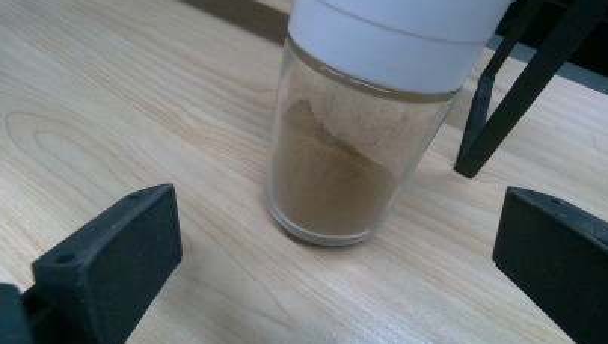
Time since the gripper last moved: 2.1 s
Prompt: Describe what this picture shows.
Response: A clear jar with a white lid, partly filled with brown powder, stands on a light wood-grain surface between two black gripper jaws.

Prompt: Can you tell how far the spot at pixel (275, 296) is from the camera? In centimeters, please.
Response: 8.1

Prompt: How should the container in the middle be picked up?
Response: Gently, keeping it upright

Prompt: Depth of the jar @ (343, 172) from the viewer? In centimeters, please.
Response: 7.2

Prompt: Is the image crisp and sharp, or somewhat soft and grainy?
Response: The image is somewhat soft and grainy.

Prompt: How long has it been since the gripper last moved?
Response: It has been 2.1 s since the gripper last moved.

